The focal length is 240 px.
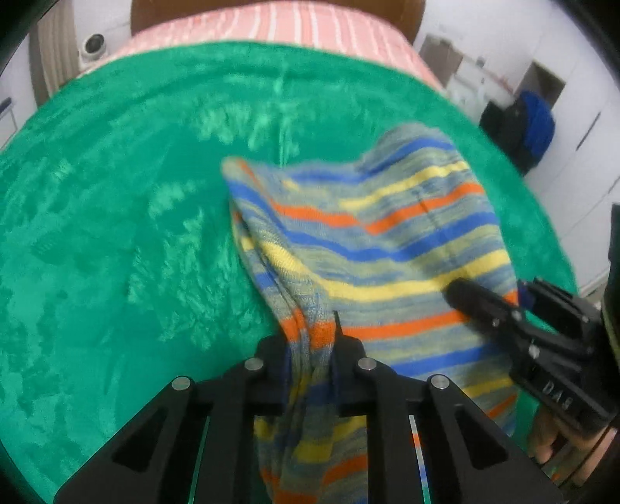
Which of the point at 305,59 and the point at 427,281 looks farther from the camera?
the point at 305,59

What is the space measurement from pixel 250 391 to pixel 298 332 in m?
0.042

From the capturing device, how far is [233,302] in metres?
0.136

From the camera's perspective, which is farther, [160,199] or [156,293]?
[160,199]

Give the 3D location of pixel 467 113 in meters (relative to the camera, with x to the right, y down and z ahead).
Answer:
(1.024, -0.923, 1.081)

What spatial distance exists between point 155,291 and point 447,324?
183mm

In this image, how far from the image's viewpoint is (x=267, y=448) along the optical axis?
0.277 ft

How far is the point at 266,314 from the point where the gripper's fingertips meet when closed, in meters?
0.026

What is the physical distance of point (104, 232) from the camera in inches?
5.31

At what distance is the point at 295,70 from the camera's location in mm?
383

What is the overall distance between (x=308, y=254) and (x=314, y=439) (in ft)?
0.332

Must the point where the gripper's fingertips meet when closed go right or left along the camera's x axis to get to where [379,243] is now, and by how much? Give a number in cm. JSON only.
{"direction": "right", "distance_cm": 4.8}

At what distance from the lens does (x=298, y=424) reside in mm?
87

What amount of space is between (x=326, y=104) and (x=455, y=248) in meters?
0.286

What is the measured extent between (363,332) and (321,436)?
0.059 metres

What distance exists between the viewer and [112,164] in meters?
0.168

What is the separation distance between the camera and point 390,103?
0.379m

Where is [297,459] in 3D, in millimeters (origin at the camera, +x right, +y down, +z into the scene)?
(-6, 95, 81)

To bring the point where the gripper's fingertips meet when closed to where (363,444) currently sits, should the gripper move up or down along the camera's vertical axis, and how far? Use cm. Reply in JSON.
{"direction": "down", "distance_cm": 5.5}

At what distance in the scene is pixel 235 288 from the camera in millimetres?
141

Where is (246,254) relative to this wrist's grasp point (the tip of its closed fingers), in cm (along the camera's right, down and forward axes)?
(-3.6, -3.6, 0.6)

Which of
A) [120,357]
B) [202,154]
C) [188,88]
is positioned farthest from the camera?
[188,88]

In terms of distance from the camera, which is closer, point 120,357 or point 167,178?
point 120,357

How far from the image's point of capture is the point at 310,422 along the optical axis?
3.45 inches

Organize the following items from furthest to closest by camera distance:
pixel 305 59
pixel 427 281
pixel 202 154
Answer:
1. pixel 305 59
2. pixel 202 154
3. pixel 427 281

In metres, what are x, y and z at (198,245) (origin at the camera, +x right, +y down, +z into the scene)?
(-0.074, -0.007, 0.150)

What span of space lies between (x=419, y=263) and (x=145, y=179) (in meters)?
0.230
